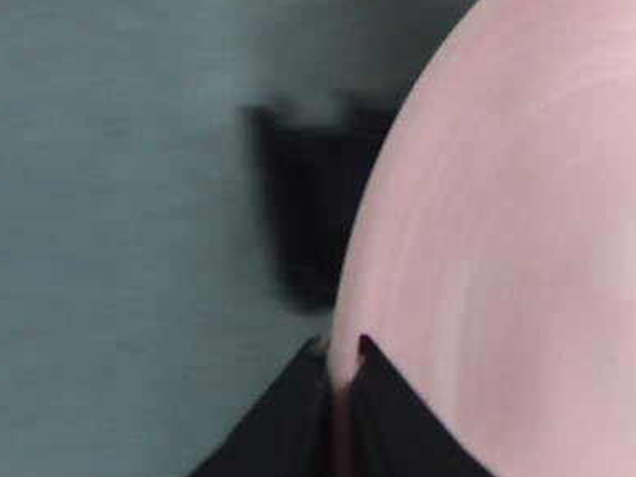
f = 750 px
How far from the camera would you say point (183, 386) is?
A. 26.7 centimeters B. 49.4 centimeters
B.

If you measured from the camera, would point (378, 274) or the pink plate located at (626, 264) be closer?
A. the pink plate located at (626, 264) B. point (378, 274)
B.

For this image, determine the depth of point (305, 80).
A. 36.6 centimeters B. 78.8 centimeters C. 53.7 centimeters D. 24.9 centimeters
C.

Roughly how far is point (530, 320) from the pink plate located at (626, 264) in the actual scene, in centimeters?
2.3 centimeters.

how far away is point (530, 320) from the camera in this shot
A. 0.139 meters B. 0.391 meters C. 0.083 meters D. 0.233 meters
A.

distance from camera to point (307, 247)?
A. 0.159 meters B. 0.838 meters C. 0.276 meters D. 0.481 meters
D.

